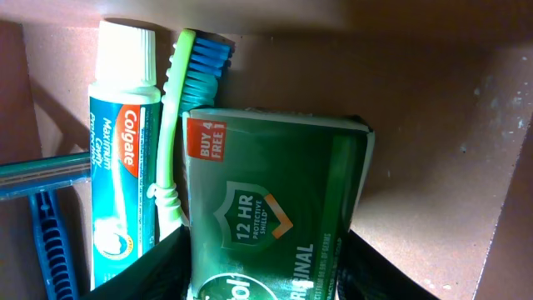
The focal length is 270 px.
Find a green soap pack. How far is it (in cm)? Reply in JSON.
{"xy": [276, 165], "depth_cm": 7.3}
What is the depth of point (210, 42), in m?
0.09
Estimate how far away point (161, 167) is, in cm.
9.4
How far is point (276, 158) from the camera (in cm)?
7.3
